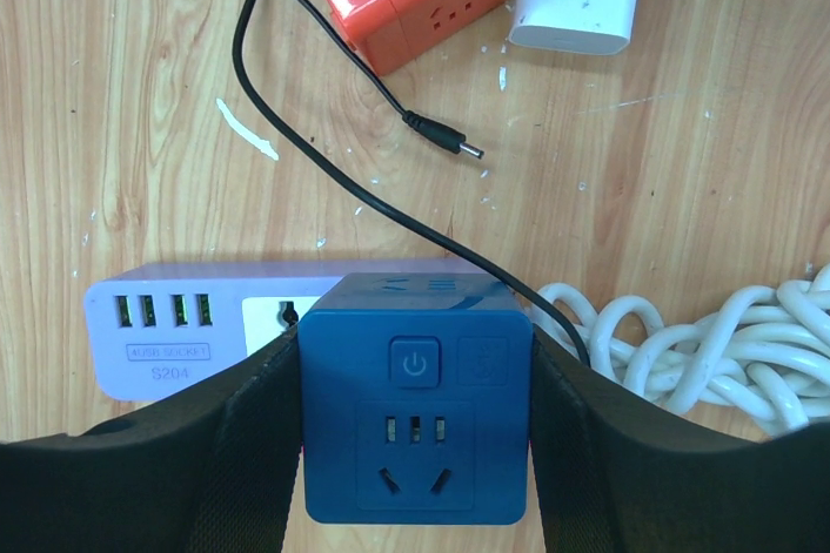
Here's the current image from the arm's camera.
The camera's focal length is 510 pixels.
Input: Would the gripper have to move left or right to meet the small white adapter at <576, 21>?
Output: right
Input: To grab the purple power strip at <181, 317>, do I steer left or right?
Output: left
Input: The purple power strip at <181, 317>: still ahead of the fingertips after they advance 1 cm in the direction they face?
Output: yes
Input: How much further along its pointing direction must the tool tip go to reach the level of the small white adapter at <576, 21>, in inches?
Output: 3.7
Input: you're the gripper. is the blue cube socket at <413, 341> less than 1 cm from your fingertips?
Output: no
